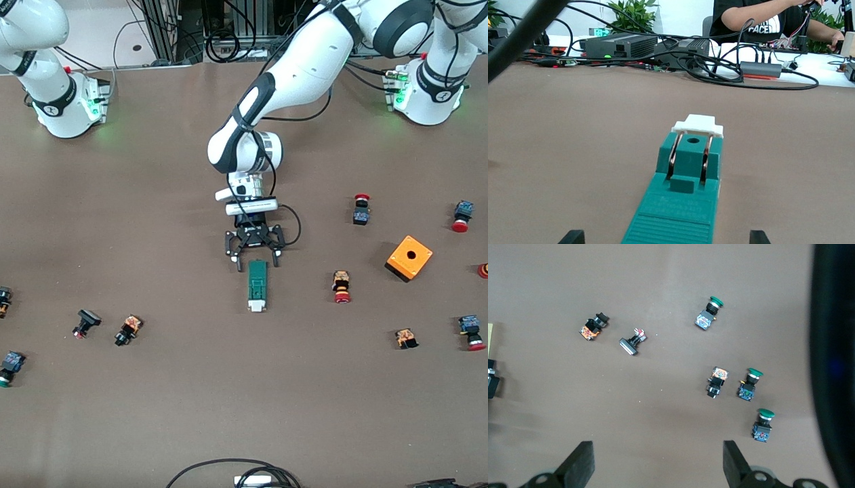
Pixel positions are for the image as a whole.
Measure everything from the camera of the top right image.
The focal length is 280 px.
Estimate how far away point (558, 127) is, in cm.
32.1
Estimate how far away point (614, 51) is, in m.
0.689
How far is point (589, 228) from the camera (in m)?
0.178
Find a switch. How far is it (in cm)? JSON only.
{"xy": [674, 212], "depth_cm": 15.2}
